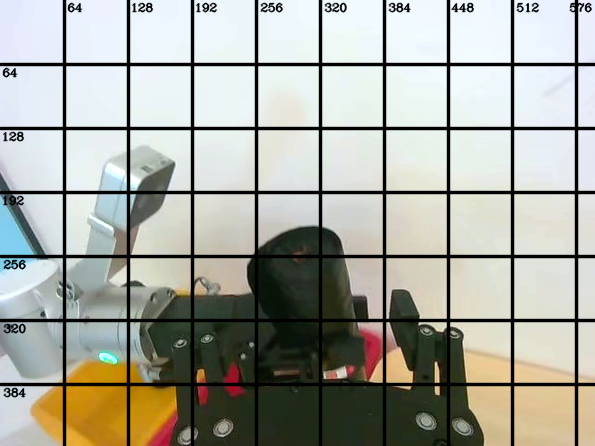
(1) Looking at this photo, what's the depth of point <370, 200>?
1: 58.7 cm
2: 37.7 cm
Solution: 2
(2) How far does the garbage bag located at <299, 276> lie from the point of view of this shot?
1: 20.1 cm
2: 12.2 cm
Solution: 1
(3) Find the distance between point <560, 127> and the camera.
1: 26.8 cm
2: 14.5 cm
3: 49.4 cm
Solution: 1
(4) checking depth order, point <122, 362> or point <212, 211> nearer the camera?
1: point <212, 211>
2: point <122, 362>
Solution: 2
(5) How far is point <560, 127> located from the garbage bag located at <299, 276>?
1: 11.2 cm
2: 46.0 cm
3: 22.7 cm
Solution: 3
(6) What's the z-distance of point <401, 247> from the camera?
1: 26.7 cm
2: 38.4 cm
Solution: 2
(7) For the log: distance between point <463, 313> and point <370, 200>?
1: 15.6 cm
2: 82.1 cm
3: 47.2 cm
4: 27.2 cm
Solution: 1
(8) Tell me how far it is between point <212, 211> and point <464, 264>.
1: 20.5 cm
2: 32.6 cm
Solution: 2
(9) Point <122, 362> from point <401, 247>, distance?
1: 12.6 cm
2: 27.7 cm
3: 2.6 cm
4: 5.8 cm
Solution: 2
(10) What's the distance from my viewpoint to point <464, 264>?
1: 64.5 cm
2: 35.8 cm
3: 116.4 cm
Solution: 2
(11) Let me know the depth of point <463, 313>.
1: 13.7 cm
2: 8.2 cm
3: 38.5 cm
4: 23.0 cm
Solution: 3
